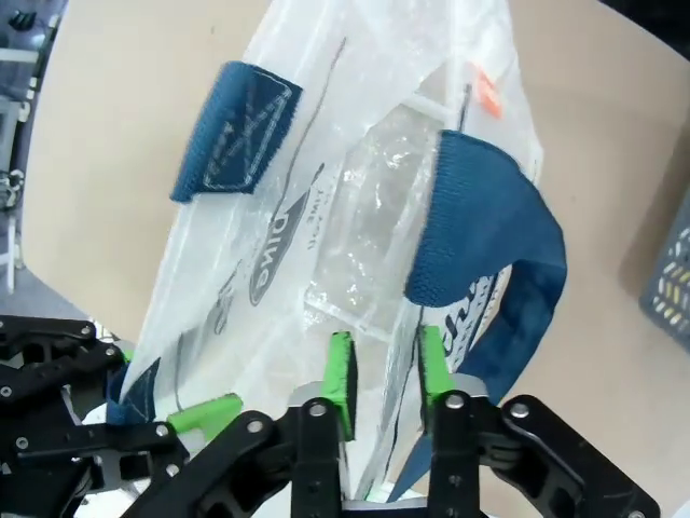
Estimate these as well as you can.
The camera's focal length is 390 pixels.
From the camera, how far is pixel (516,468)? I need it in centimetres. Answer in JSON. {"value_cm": 9.0}
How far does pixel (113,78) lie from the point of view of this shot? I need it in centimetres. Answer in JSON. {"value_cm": 39.5}
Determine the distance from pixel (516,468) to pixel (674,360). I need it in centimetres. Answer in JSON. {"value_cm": 42.0}
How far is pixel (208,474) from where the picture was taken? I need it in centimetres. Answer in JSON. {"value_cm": 7.5}
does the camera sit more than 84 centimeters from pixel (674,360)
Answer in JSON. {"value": false}
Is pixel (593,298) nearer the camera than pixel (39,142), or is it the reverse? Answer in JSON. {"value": "pixel (593,298)"}
